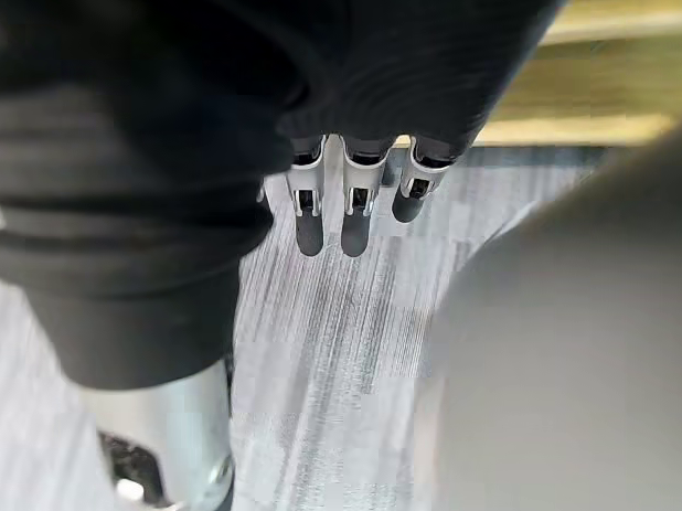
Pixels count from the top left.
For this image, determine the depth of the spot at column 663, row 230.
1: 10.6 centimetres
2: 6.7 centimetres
1
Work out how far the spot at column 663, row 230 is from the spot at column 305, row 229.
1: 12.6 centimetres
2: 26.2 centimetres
1
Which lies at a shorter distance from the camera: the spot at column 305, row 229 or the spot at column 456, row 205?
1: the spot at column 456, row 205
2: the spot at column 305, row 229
2
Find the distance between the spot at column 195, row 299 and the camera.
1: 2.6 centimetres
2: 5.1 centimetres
2
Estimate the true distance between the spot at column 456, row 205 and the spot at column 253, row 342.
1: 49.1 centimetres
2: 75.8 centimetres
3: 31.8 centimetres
1
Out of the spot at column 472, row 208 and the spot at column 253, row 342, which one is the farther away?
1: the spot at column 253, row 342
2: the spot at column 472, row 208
1
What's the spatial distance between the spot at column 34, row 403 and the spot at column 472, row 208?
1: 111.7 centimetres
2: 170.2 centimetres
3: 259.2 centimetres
1
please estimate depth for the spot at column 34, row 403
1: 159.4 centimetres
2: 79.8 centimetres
2
